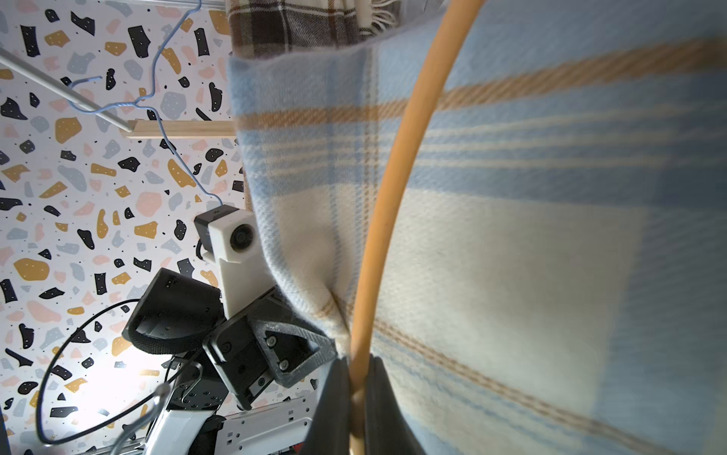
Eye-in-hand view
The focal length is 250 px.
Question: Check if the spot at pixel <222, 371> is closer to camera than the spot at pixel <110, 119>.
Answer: Yes.

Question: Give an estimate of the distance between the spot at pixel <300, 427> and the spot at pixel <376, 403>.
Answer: Roughly 458 mm.

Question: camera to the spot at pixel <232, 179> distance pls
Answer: Roughly 661 mm.

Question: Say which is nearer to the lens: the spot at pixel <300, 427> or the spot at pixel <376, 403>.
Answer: The spot at pixel <376, 403>.

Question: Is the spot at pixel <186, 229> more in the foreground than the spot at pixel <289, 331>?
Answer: No.

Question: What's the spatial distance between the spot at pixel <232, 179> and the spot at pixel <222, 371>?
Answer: Roughly 565 mm.

